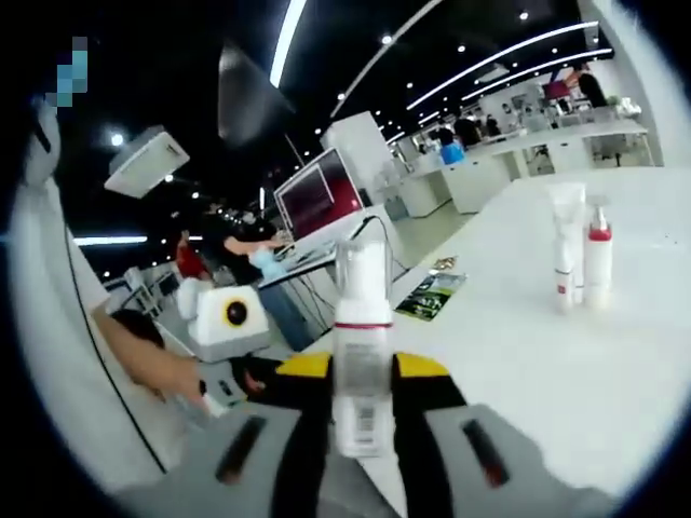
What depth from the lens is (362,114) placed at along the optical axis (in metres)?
4.399

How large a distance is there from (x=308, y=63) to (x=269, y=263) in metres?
3.103

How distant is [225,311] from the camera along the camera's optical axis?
163 mm

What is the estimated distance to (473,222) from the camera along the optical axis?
0.726 metres

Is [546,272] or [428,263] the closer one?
[546,272]

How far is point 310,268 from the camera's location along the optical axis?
0.535 meters

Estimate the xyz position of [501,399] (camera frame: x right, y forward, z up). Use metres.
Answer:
(0.173, 0.195, -0.181)

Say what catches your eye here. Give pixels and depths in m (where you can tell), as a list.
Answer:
- tube (564,251)
- leaflet (432,295): 0.487 m

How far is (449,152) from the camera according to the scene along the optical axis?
2.737 metres

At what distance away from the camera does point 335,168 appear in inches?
26.99

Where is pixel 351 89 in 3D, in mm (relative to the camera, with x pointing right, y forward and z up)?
(-179, 3260, 2932)

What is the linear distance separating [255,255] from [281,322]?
3.306 ft

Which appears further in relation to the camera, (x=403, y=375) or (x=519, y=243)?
(x=519, y=243)

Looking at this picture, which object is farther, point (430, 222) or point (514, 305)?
point (430, 222)

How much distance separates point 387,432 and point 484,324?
30.8cm

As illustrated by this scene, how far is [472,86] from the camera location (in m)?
3.897

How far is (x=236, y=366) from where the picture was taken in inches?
6.43

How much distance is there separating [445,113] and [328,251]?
5837mm
